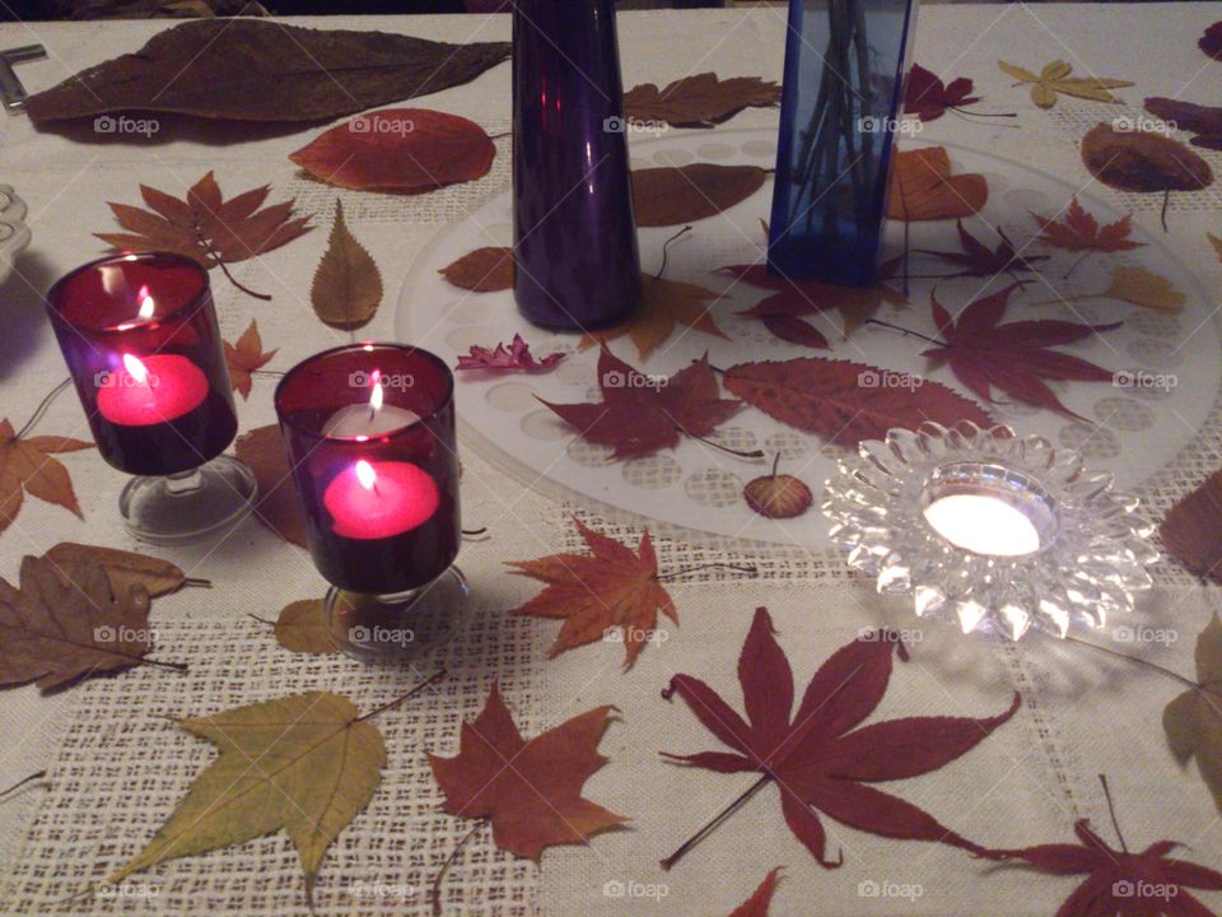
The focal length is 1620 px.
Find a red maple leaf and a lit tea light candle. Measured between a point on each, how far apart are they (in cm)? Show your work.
Red maple leaf: at (830, 740), depth ≈ 48.3 cm
Lit tea light candle: at (379, 499), depth ≈ 49.9 cm
Gap across the image ≈ 15.4 cm
Depth gap = 49.9 - 48.3 = 1.6 cm
Distance = √(gap across the image² + depth gap²) = √(15.4² + 1.6²) = 15.5 cm
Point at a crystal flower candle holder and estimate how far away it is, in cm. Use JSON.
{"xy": [990, 530], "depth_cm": 53.4}
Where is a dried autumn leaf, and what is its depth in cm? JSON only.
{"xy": [267, 73], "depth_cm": 83.8}
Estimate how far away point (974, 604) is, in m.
0.507
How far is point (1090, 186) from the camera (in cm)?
75.5
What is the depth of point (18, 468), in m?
0.585
